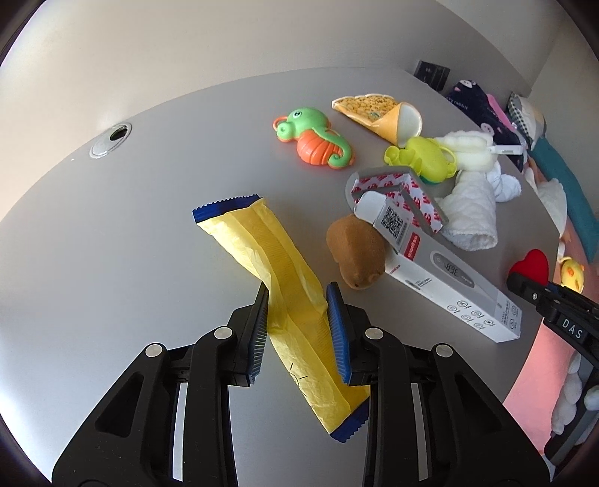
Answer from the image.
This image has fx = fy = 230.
Between the seahorse toy @ (318,139) and point (229,94), the one closer to the camera is the seahorse toy @ (318,139).
Checking the long yellow wrapper @ (258,240) against the yellow-green toy @ (427,159), the one with less depth is the long yellow wrapper.
Of point (178,96) and the brown plush @ (356,255), the one farther from the camera is point (178,96).
The camera depth at the grey table @ (131,232) is one hundred forty-five millimetres.
The front-to-back separation from the white thermometer box @ (449,285) back to point (281,75) is one hundred fifty-seven millimetres.
